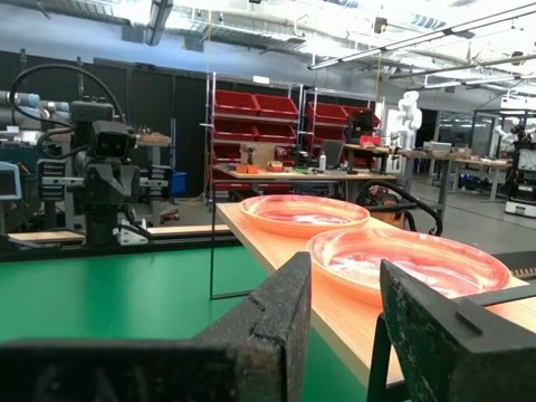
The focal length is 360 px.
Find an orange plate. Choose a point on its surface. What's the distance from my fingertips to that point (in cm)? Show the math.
Where the fingertips would meet: pixel (341, 264), depth ≈ 10.9 cm
Orange plate: pixel (319, 216), depth ≈ 48.1 cm
Ahead = object depth - fingertip depth = 48.1 - 10.9 = 37.2 cm
Right of the fingertips ≈ 0.8 cm
Down from the fingertips ≈ -0.1 cm
Total distance = sqrt(ahead^2 + right^2 + down^2) = sqrt(37.2^2 + 0.8^2 + (-0.1)^2) = 37.2 cm
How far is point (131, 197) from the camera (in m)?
0.519
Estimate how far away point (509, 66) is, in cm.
504.9
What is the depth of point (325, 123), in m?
4.679
